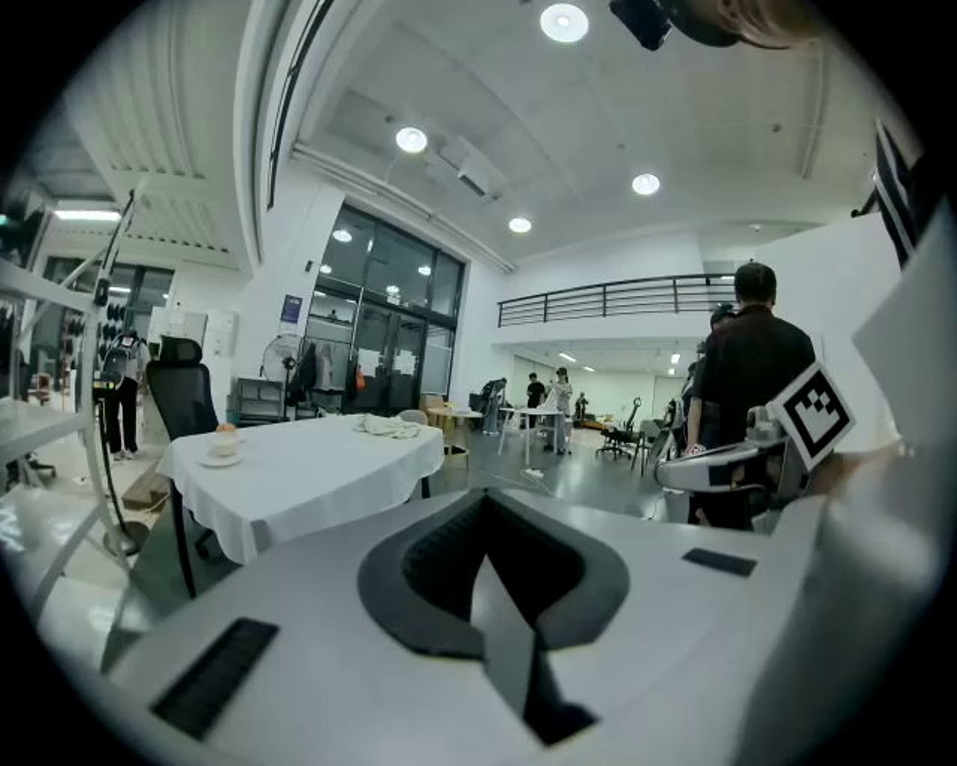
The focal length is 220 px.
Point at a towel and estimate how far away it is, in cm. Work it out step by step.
Position in the image: (380, 427)
Edge pixels: (356, 423), (419, 430)
Apparent size = √((419 - 356)² + (430 - 423)²) = 63 px
Actual size ≈ 31.0 cm
Distance from the camera = focal length · actual size / apparent size = 220 · 31.0 / 63 = 108.3 cm
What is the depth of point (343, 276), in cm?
372.9
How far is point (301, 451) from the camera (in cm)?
63.6
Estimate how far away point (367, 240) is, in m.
3.967
